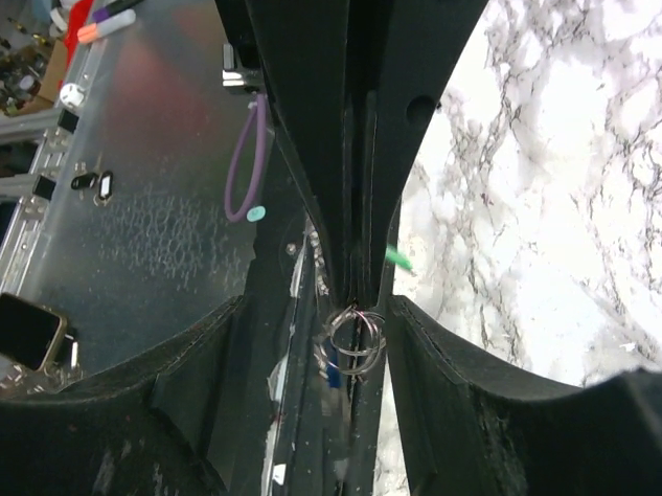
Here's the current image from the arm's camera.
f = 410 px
Measure pixel (x=410, y=163) to pixel (x=641, y=159), straight line.
Options: 50.7 cm | 30.2 cm
30.2 cm
Measure pixel (x=166, y=309) to pixel (x=106, y=300), straight line.
Options: 20.5 cm | 10.2 cm
10.2 cm
Measure pixel (x=207, y=49) to pixel (x=619, y=361), straight line.
Options: 60.4 cm | 106.5 cm
60.4 cm
Work out how far pixel (x=410, y=163) is from the camera's viewpoint.
Options: 11.9 cm | 6.9 cm | 4.0 cm | 20.4 cm
11.9 cm
What's the depth of pixel (x=641, y=159) in this frame?
Options: 31.8 cm | 49.9 cm
31.8 cm
